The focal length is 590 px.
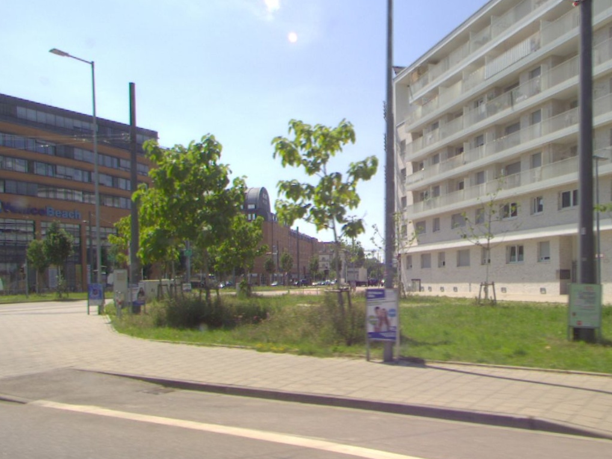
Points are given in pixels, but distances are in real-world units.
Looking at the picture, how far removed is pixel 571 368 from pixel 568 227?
2910cm

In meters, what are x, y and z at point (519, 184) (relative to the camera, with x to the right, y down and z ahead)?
(14.62, -3.00, 39.55)

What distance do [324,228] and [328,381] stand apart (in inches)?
269

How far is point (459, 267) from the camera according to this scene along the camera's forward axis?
49.3 metres

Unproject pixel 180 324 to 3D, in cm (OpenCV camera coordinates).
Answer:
(-369, 275, 1812)

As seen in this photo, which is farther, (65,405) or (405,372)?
(405,372)

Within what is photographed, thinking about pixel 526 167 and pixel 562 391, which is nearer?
pixel 562 391

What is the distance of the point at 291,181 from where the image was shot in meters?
15.6

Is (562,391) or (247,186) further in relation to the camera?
(247,186)

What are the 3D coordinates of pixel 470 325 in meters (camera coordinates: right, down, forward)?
(4.61, 2.57, 15.93)

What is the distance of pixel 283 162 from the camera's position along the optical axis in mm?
15232

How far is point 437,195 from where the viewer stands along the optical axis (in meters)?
53.1

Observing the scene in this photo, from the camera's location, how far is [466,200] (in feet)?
153

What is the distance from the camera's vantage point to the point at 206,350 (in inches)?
492

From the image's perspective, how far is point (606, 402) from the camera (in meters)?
6.62

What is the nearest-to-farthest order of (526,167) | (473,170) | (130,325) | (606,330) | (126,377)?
(126,377) → (606,330) → (130,325) → (526,167) → (473,170)

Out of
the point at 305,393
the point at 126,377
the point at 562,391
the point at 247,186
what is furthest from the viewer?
the point at 247,186

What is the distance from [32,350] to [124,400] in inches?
243

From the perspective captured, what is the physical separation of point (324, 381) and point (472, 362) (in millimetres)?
2688

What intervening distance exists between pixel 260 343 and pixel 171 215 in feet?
27.4

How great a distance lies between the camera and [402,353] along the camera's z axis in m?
10.8

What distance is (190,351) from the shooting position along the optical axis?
1256cm

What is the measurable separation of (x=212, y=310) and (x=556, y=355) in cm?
1104
